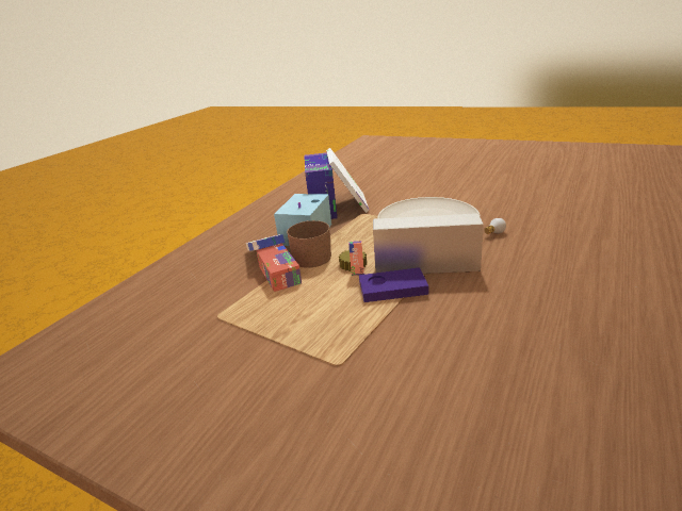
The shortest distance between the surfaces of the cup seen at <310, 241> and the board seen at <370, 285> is 8.1 centimeters.
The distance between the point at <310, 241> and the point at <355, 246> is 7.3 centimeters.
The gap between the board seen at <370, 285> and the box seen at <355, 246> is 2.2 centimeters.
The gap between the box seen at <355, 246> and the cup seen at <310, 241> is 5.1 centimeters.
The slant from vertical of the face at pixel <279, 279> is 0 deg.
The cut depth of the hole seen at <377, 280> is 0.3 centimeters.
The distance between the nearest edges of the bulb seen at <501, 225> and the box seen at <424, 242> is 7.7 centimeters.
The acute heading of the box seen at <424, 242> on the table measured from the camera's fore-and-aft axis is 83 deg.
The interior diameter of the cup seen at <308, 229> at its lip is 6.4 centimeters.
